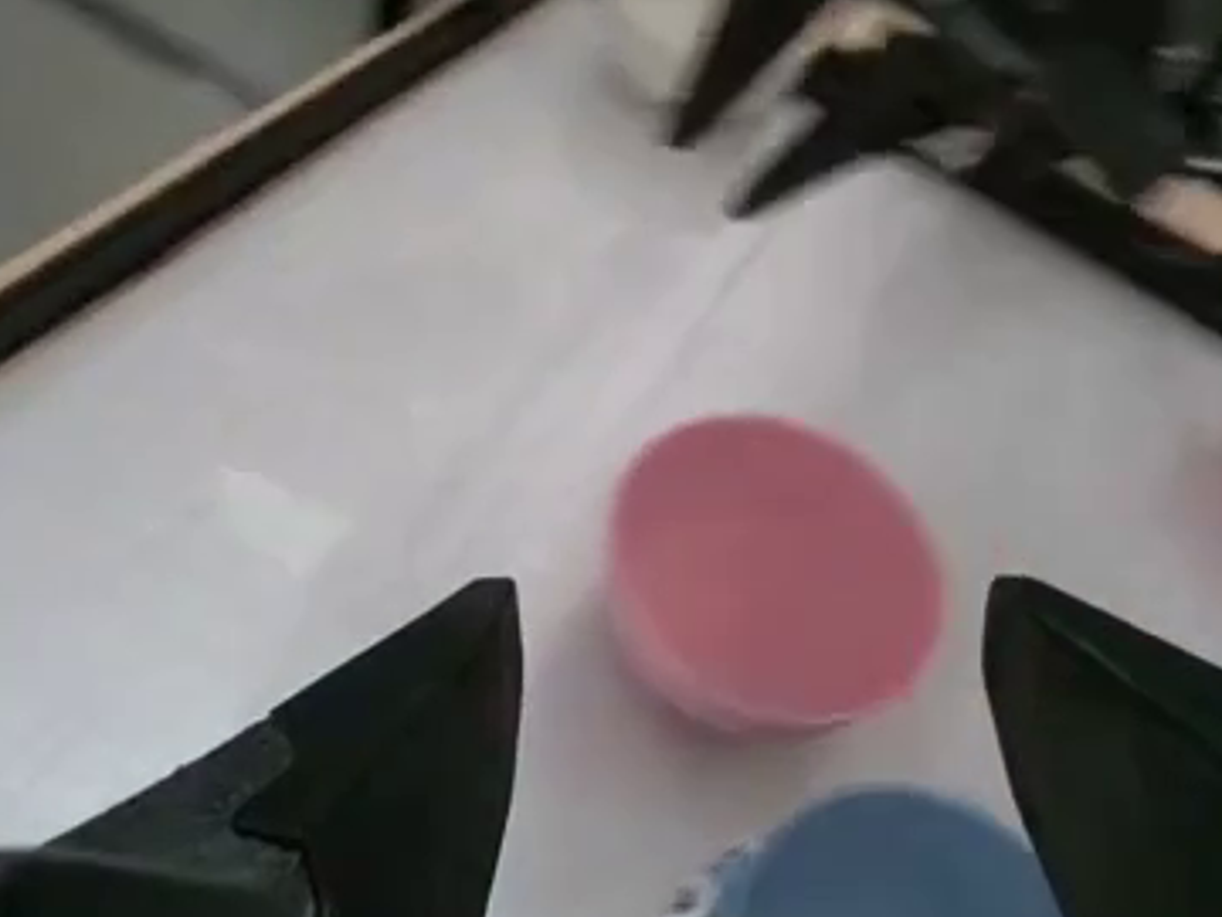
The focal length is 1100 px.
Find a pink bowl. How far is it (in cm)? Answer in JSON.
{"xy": [772, 562], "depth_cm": 52.6}
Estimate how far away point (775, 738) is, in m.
0.486
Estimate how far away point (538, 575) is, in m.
0.514
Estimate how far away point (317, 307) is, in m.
0.574
